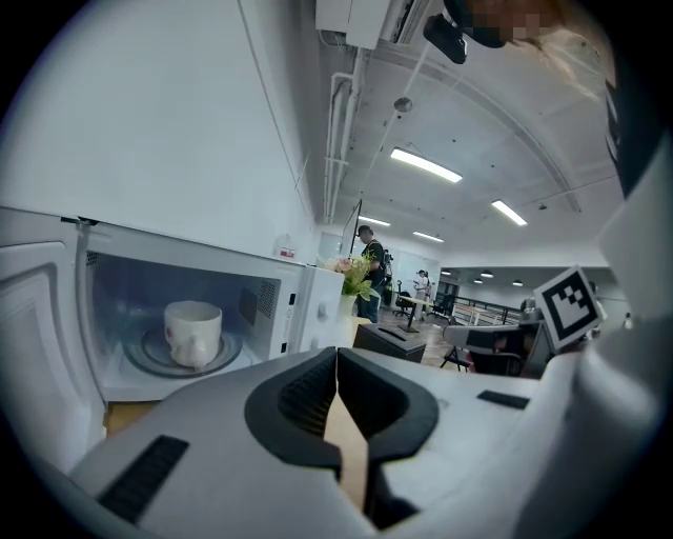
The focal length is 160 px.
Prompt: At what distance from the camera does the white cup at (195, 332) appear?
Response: 0.18 m

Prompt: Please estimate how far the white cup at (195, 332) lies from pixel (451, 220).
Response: 6.57 m

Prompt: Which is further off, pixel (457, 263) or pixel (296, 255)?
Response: Pixel (457, 263)

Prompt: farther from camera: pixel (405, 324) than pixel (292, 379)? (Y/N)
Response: Y

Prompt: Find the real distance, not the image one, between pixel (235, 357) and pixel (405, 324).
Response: 4.58 m

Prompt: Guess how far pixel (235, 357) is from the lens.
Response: 0.26 m

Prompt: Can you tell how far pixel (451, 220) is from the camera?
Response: 4.78 m

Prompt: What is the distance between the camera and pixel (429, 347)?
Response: 2.68 m

